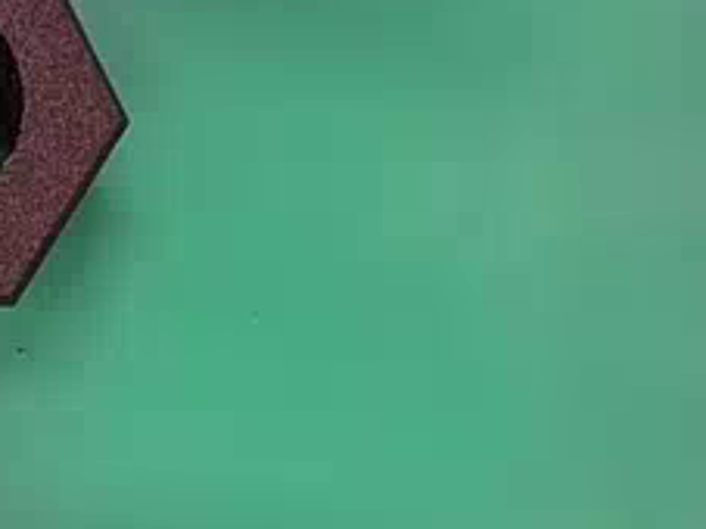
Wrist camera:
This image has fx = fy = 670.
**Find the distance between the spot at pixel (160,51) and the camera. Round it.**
Approximately 9 in

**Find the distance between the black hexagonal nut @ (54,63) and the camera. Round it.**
Approximately 6 in

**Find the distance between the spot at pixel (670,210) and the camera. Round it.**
Approximately 15 in

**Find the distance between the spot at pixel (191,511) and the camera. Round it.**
Approximately 9 in

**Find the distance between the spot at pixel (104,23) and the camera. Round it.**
Approximately 8 in

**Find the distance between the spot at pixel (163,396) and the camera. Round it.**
Approximately 9 in

